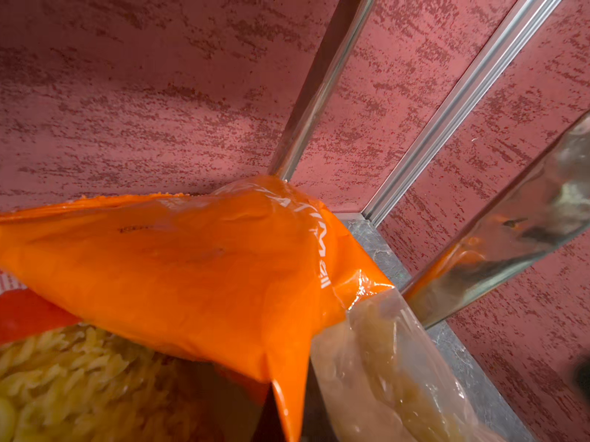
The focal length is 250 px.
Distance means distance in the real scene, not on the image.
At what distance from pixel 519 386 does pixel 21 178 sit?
642 mm

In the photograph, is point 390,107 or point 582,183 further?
point 390,107

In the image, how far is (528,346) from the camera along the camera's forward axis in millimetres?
355

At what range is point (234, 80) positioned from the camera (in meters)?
0.23

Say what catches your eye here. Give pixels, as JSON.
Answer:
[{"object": "orange short-pasta bag", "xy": [191, 275]}]

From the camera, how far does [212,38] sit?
0.671 feet

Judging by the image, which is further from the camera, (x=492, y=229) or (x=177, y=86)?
(x=177, y=86)

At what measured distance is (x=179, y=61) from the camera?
0.675 ft

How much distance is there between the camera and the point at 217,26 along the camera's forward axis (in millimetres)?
200

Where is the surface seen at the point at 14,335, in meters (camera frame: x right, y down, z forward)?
(-0.102, 0.039, 0.090)

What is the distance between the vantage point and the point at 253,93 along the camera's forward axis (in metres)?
0.25

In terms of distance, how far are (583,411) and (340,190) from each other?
415mm

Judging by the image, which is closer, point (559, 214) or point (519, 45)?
point (559, 214)

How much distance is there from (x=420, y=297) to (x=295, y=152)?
14.8cm

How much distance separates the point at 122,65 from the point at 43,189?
0.451ft

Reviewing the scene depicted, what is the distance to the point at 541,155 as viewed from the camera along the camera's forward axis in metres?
0.12

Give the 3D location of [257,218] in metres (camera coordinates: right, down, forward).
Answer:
(-0.019, -0.001, 0.126)

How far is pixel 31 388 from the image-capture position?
8.6 cm
